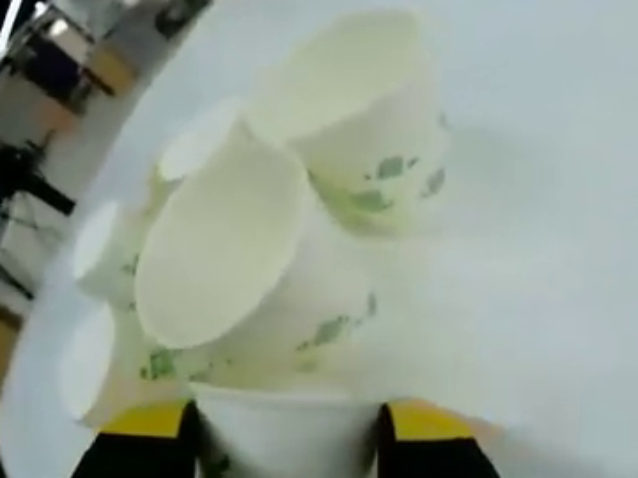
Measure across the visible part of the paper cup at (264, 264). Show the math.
Physical size ~ 5.5 cm
Edge pixels: (189, 347), (319, 205)
Apparent size = sqrt((319 - 189)**2 + (347 - 205)**2) = 193 px
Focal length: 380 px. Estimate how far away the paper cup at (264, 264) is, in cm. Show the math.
Distance from the camera = focal length * physical size / apparent size = 380 * 5.5 / 193 = 10.8 cm
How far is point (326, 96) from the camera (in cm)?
12.1
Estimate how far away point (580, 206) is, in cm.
12.0
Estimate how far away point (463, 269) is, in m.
0.14
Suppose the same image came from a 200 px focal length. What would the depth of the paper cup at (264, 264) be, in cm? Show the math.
Distance from the camera = focal length * physical size / apparent size = 200 * 5.5 / 193 = 5.7 cm
